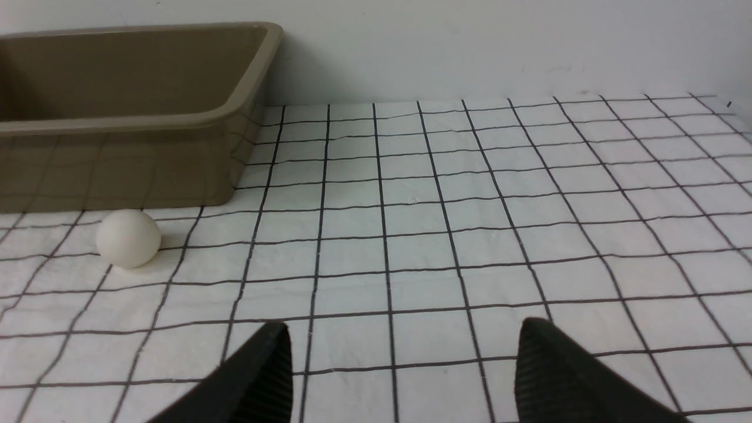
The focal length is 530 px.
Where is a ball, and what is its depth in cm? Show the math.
Pixel: (127, 238)
Edges: (128, 209), (128, 269)
Span in pixels = 269 − 209 = 60 px
Physical span ≈ 4.0 cm
Distance from the camera = focal length × physical span / span in pixels = 530 × 4.0 / 60 = 35.3 cm
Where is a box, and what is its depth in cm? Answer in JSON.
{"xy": [234, 106], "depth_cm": 36.5}
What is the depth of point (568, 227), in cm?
38.6
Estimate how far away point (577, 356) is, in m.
0.095
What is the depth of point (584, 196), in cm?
41.7
